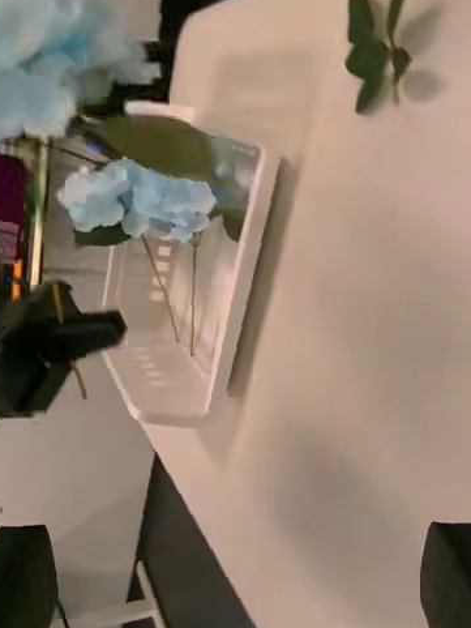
Does pixel (386, 110) appear deeper in the image than pixel (291, 533)? (yes/no) no
Does pixel (71, 341) appear deeper in the image than pixel (101, 422)? (yes/no) no
Does pixel (418, 291) appear deeper in the image than pixel (124, 422)? (yes/no) no
For this image, determine the depth of pixel (380, 590). [inches] Just the number. 17.0
